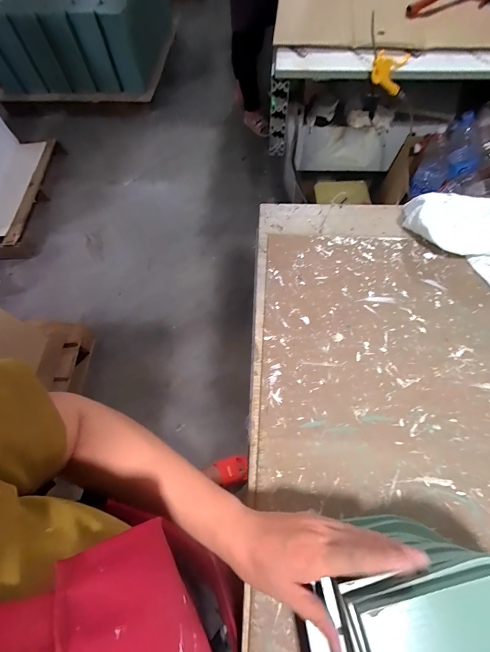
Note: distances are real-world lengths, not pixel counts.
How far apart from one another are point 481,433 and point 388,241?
0.321 meters

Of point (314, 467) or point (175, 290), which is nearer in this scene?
point (314, 467)

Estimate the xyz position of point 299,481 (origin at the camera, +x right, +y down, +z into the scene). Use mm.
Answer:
(67, 192, 377)

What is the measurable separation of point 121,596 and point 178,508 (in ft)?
0.421

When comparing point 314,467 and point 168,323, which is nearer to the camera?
point 314,467

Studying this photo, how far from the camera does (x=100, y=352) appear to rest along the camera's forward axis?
148.6cm

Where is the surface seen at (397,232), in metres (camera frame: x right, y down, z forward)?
(0.270, -0.165, 0.543)

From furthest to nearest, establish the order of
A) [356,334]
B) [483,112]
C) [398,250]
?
[483,112]
[398,250]
[356,334]

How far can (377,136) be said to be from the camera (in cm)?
127.3

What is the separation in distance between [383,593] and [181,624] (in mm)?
154

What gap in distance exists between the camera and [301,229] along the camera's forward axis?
0.549 meters

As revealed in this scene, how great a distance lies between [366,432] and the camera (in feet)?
1.312

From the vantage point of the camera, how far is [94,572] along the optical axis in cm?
16.1

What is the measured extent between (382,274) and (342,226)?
0.120 meters

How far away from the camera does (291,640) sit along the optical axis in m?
0.317

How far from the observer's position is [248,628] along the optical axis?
1.059 feet

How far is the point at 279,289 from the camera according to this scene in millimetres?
497

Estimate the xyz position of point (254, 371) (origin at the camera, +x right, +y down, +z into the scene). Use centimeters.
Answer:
(1.4, 6.6, 44.4)

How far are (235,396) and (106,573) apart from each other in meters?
1.221

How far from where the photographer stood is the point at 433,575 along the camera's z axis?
238mm

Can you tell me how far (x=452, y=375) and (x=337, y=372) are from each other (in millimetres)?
160

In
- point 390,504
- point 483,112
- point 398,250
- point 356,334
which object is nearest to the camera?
point 390,504

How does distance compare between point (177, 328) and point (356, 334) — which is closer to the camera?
point (356, 334)
